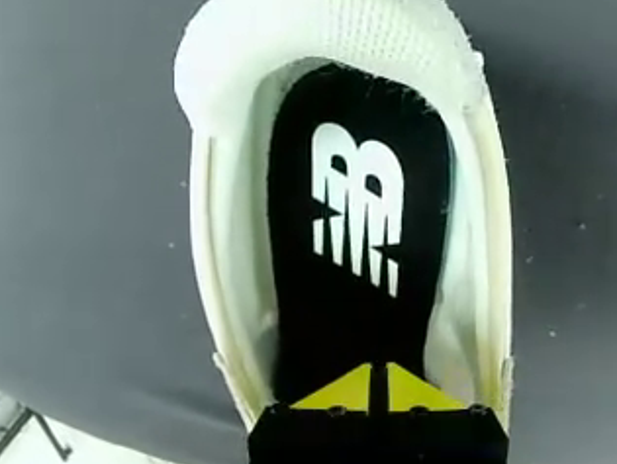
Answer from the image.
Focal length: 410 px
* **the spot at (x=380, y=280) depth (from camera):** 0.131 metres
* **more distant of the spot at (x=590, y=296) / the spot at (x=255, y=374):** The spot at (x=590, y=296)
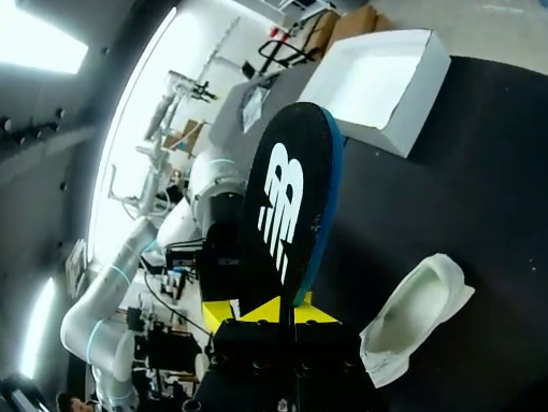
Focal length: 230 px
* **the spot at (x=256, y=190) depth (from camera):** 0.169 metres
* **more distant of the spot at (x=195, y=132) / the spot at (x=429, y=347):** The spot at (x=195, y=132)
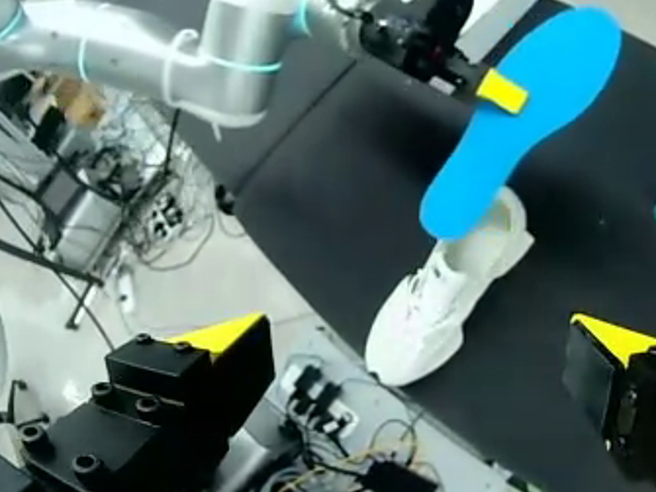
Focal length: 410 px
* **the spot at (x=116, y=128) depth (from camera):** 2.134 metres
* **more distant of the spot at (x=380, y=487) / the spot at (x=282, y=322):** The spot at (x=282, y=322)
